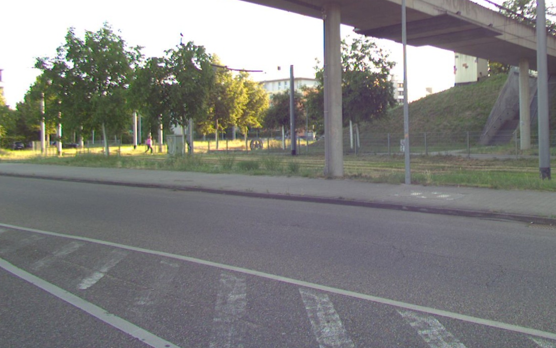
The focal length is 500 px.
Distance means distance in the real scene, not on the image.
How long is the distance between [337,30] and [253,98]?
139 ft

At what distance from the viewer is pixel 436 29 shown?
20.5m

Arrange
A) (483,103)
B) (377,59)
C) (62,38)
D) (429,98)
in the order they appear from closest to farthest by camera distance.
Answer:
1. (62,38)
2. (377,59)
3. (483,103)
4. (429,98)

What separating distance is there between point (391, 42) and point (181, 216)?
16.9 m

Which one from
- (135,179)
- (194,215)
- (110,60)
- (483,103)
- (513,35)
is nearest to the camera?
(194,215)

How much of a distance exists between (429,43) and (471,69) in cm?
2288

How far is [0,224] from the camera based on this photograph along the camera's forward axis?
9683 millimetres

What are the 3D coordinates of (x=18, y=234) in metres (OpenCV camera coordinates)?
(-4.01, 0.89, 8.51)

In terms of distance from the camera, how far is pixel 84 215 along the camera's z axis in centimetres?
1074

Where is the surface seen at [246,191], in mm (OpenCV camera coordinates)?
(-839, 447, 14110)

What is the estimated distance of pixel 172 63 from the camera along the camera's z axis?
2486 cm

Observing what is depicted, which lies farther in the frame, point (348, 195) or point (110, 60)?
point (110, 60)

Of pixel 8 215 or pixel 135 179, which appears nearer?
pixel 8 215

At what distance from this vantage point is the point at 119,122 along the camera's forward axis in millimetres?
28984

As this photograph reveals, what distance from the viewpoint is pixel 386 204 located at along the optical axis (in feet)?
35.7

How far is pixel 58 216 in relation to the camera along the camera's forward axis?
10.4m

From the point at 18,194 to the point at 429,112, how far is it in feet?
114

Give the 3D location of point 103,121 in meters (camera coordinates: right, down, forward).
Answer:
(-9.28, -2.82, 28.24)

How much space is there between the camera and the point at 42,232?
860cm

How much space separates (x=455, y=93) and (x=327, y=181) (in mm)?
31585

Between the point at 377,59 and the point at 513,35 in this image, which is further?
the point at 377,59

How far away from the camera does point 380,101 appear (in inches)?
1270

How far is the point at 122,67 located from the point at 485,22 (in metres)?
19.4
